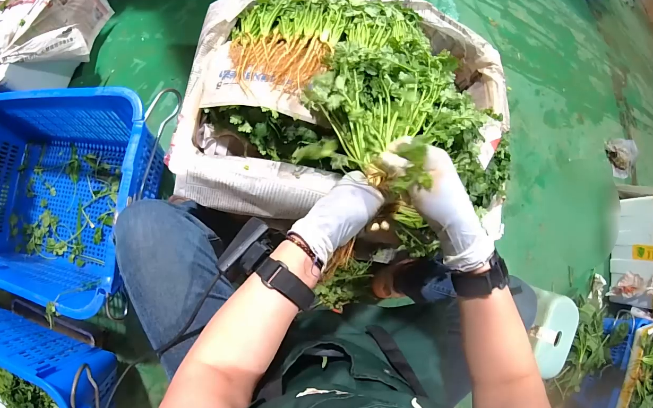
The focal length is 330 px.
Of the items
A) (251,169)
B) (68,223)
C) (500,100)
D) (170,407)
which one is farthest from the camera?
(68,223)

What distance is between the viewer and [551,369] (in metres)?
0.715

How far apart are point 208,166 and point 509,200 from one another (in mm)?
886

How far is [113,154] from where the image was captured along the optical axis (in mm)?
741

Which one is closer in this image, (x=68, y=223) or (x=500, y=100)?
(x=500, y=100)

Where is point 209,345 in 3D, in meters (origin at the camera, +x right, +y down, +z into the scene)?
(-0.107, 0.128, 0.264)

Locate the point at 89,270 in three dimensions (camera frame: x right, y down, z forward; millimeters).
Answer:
(-621, 151, 680)

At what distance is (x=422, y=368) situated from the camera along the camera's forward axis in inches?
16.60

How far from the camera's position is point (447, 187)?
11.60 inches

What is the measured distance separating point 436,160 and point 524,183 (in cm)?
85.4

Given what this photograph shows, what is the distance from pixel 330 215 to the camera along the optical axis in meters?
0.331

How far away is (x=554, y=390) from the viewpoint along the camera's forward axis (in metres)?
0.815

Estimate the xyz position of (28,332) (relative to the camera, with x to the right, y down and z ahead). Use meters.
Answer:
(-0.686, 0.262, 0.470)

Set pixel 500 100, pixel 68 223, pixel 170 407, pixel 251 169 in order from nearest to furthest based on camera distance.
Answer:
1. pixel 170 407
2. pixel 251 169
3. pixel 500 100
4. pixel 68 223

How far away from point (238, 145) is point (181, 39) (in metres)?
0.577

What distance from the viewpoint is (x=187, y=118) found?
0.479 metres

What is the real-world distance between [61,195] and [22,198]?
0.549 ft

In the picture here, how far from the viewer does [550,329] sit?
716mm

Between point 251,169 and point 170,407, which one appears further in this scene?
point 251,169

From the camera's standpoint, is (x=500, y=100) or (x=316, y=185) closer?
(x=316, y=185)

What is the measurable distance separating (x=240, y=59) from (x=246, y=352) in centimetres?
42.3

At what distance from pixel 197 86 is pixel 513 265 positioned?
966 mm

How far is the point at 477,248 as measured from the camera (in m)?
0.292
